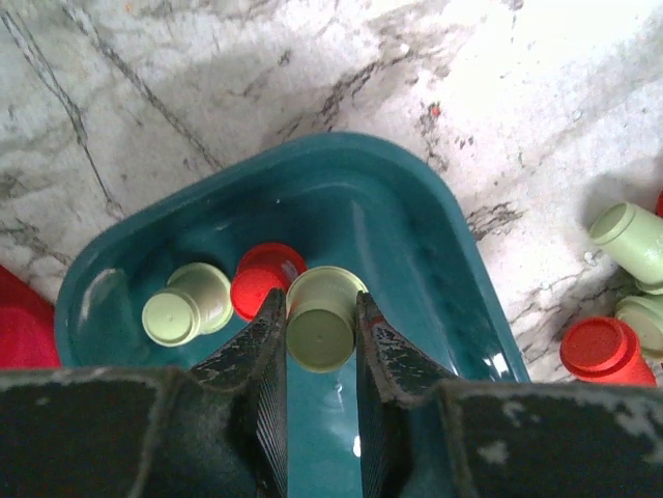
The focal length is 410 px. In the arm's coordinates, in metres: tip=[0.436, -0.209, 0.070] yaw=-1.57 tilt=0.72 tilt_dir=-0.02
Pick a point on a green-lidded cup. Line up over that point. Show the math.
Green-lidded cup: at (321, 300)
Spot straight below the gripper: (314, 299)
Error right in the image ≈ 0.003 m
Error up in the image ≈ 0.007 m
Image right, in the arm's axes = (cos(yaw), sin(yaw)) = (cos(-1.57), sin(-1.57)) = (0.001, -1.000)
Image up, in the arm's axes = (-sin(yaw), cos(yaw)) = (1.000, 0.001)
Move = error right × image right + error up × image up = 0.003 × (0.001, -1.000) + 0.007 × (1.000, 0.001) = (0.007, -0.003) m
Target = tip + move = (0.436, -0.209) + (0.007, -0.003) = (0.443, -0.212) m
Length of the move = √(0.007² + (-0.003)²) = 0.008 m
Lined up before the move (within 0.02 m)? 0.008 < 0.02, so yes
